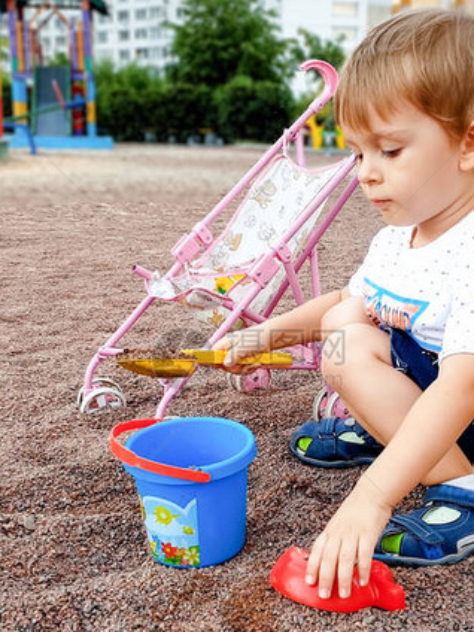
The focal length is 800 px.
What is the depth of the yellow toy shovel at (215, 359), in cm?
178.9
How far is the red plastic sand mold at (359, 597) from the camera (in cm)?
137.7
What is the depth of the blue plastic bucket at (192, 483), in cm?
148.3
